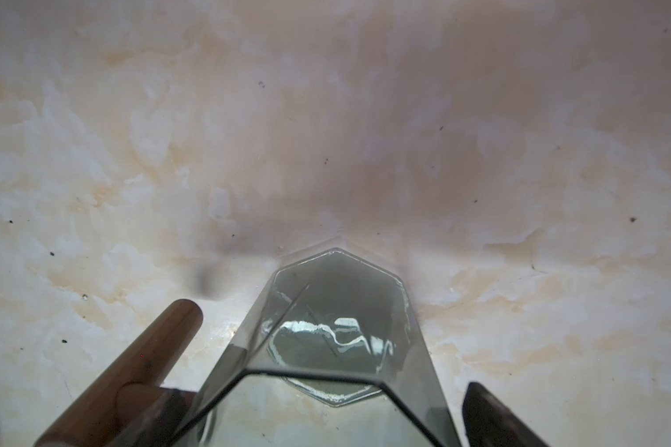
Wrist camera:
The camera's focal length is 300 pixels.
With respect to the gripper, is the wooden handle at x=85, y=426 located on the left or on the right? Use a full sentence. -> From the hand's current position, the wooden handle at x=85, y=426 is to the left.
